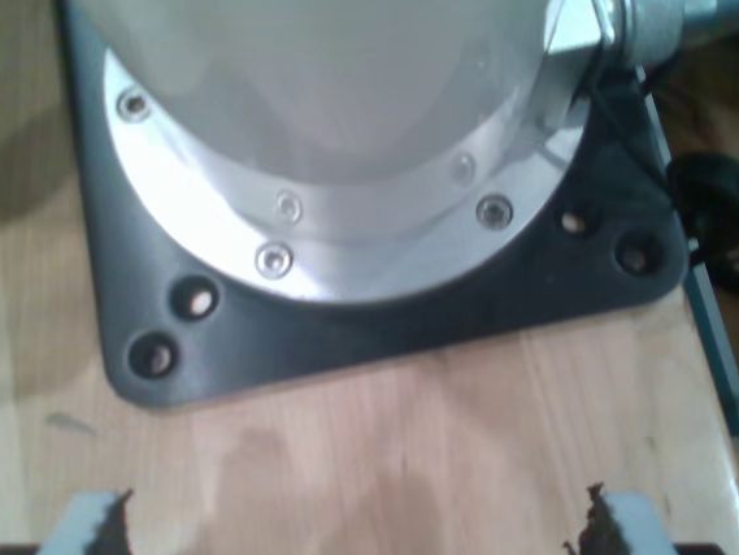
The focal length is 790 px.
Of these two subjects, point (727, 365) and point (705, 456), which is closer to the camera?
point (705, 456)

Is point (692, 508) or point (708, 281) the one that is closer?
point (692, 508)

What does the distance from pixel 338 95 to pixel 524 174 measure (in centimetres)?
7.9

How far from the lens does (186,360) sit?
0.195 meters

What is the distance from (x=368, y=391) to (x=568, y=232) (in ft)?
0.210

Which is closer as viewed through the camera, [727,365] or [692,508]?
[692,508]

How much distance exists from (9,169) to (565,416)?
0.158 meters

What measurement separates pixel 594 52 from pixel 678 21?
0.020 metres

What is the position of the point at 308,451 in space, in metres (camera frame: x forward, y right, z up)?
(0.192, -0.015, -0.042)

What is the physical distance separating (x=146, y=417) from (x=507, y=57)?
0.399 feet

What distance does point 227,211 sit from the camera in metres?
0.191

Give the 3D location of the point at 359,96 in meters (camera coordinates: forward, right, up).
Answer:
(0.125, -0.002, 0.028)

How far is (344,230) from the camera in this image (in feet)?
0.605

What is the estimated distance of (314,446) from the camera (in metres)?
0.193

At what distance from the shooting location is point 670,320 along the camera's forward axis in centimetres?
19.6

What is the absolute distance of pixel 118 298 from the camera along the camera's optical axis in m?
0.198

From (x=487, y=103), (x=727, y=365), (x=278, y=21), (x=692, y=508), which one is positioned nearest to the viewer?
(x=278, y=21)

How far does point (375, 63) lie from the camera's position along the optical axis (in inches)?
4.61

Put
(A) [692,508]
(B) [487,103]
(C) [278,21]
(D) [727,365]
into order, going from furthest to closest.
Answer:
(D) [727,365] > (A) [692,508] > (B) [487,103] > (C) [278,21]

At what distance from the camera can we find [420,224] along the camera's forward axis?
0.188 metres

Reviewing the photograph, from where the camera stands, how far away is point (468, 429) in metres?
0.192

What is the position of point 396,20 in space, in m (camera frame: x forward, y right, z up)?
(0.109, 0.004, 0.035)

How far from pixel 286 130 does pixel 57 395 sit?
10.5 centimetres
